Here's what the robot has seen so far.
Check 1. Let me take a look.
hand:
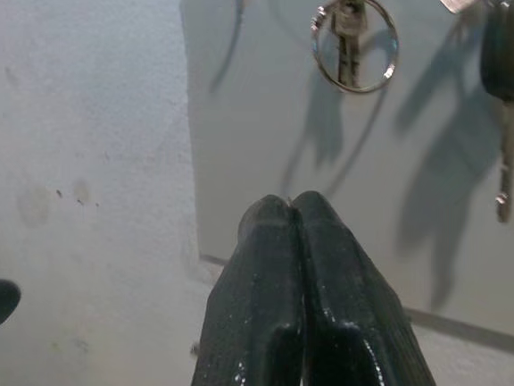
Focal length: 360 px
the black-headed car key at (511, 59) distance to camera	4.6 inches
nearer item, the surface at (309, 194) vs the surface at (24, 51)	the surface at (309, 194)
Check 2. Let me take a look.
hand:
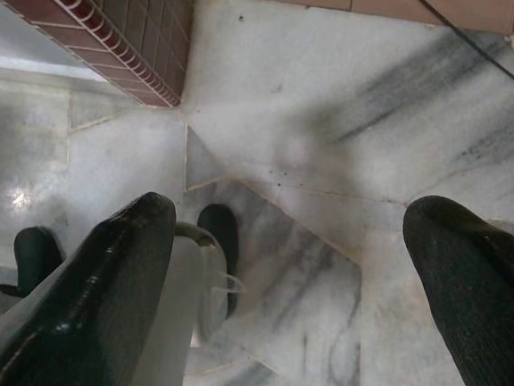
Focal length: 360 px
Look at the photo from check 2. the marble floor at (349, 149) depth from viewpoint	24.6 inches
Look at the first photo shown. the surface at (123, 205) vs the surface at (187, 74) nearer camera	the surface at (187, 74)
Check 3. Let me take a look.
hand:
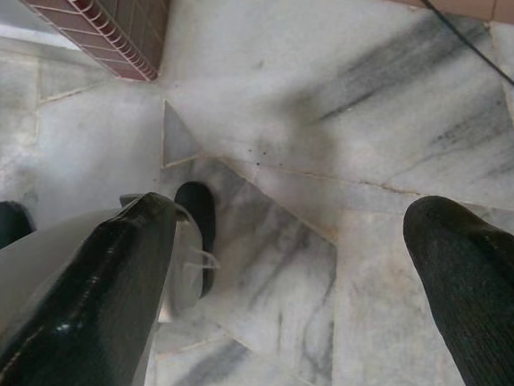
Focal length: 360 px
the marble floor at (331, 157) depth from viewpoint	24.7 inches
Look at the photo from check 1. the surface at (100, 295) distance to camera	14.7 inches
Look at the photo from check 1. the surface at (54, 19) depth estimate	11.6 inches
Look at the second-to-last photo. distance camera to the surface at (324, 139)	24.6 inches
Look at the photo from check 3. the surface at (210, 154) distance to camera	24.4 inches
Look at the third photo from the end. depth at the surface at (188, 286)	11.3 inches
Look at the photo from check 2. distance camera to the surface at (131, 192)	24.8 inches
